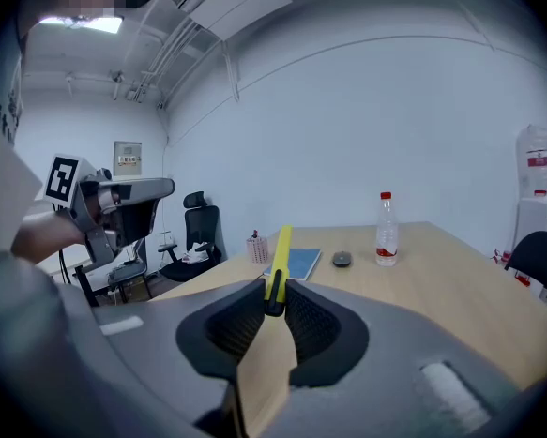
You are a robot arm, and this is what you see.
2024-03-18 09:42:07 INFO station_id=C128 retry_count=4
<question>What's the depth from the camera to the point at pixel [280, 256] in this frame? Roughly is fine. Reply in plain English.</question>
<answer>I'd say 125 mm.</answer>
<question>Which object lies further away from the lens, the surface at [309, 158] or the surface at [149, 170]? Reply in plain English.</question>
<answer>The surface at [149, 170] is farther.</answer>
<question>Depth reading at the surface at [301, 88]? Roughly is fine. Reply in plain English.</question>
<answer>Approximately 792 mm.</answer>
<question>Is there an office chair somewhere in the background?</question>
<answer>Yes, a black office chair stands near the back wall.</answer>
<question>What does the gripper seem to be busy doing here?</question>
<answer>It seems to be holding a thin yellow object between its black fingers, perhaps to move or place it.</answer>
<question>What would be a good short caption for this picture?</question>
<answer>A gripper holds up a slim item in front of a light wooden table in a white-walled room.</answer>
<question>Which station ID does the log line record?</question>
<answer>The log line records station ID C128.</answer>
